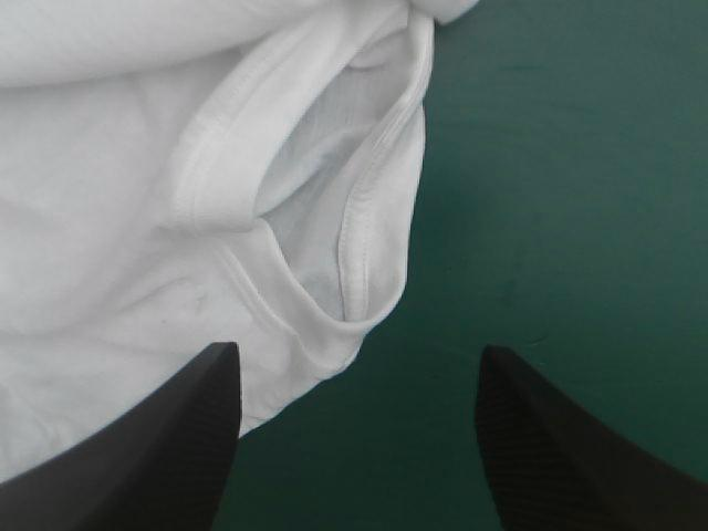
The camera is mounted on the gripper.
* **Euclidean distance to the shirt at [331, 211] from fingertips (mm):** 89
